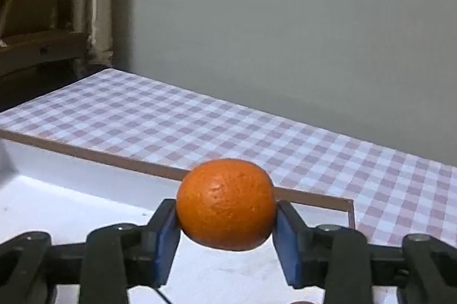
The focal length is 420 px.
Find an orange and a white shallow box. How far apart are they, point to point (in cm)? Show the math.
Orange: at (225, 204), depth ~ 13.1 cm
White shallow box: at (9, 185), depth ~ 35.4 cm
Gap across the image ~ 21.0 cm
Depth gap = 35.4 - 13.1 = 22.3 cm
Straight-line distance = sqrt(gap across the image**2 + depth gap**2) = sqrt(21.0**2 + 22.3**2) = 30.6 cm
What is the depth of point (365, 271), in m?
0.07
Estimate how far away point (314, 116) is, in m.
0.58
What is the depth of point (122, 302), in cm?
6.4
